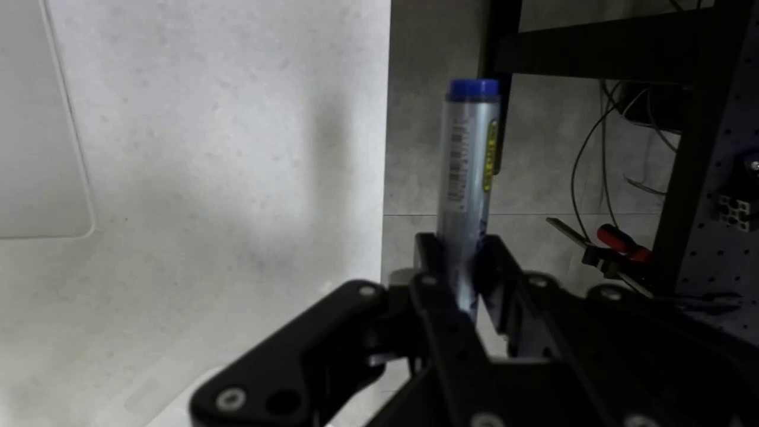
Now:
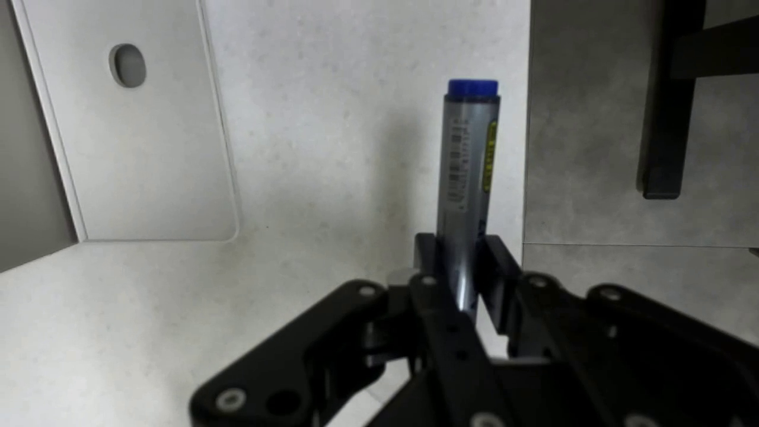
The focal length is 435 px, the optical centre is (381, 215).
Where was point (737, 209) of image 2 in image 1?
[539, 183]
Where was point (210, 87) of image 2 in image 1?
[50, 66]
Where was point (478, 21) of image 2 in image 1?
[345, 29]
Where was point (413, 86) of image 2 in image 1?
[284, 84]
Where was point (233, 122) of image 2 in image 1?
[81, 106]
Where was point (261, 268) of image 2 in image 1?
[121, 263]
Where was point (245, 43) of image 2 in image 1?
[93, 21]
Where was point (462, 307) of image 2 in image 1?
moved
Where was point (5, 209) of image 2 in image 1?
out of view
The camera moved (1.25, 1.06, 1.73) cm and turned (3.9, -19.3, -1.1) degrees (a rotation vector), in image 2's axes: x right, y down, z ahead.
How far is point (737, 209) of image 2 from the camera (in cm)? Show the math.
Same point in image 1: (539, 183)
Lens distortion: small
Corrected for the turn = (539, 183) rotated by (-3.9, 19.3, 1.1) degrees = (736, 215)
Shift in y = 215 - 209 = 6 px, too small to triangulate
Depth by eye ≈ 99.9 cm
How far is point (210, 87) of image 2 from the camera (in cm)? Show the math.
Same point in image 1: (50, 66)
Lens distortion: small
Corrected for the turn = (50, 66) rotated by (-3.9, 19.3, 1.1) degrees = (246, 116)
Shift in x = 246 - 210 = 36 px
Pixels from centre = 246 - 381 = -135 px
Depth = (focal length · move right - pixels from centre · move ahead) / shift = (435 · 1.25 - (-135) · 1.73) / 36 = (543.75 - (-233.55)) / 36 = 777.3 / 36 = 21.6 cm
